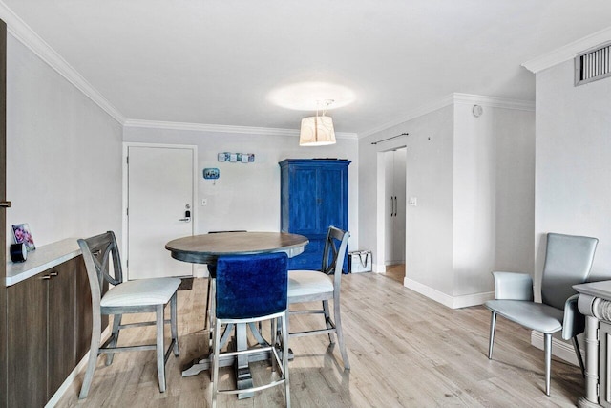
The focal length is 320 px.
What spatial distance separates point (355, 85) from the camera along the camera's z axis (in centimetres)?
319

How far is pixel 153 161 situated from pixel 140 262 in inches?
59.2

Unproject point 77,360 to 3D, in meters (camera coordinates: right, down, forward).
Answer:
(-1.61, 1.11, 2.25)

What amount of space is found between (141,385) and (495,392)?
2331 mm

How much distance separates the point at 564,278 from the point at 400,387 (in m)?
1.45

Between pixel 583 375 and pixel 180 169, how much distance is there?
193 inches

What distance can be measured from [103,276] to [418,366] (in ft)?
7.73

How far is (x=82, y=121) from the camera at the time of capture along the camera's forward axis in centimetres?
309

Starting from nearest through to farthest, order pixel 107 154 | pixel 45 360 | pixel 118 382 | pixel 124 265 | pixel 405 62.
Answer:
pixel 45 360
pixel 118 382
pixel 405 62
pixel 107 154
pixel 124 265

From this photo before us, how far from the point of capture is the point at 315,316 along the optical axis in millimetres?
3359

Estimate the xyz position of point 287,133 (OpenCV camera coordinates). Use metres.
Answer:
(-0.29, -1.18, 5.31)

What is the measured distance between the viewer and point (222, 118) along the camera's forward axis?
177 inches

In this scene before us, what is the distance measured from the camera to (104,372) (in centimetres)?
230

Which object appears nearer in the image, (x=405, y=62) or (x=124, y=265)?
(x=405, y=62)

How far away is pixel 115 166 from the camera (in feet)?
13.9

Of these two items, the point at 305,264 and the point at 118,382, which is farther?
the point at 305,264

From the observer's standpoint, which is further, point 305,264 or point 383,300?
point 305,264

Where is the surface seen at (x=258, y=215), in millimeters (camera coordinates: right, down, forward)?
(-776, 188, 5230)

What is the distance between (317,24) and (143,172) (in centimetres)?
367

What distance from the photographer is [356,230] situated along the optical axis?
5.74 metres

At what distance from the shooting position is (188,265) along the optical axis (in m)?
4.96

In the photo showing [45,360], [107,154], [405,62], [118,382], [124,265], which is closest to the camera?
[45,360]

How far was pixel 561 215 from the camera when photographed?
253 cm
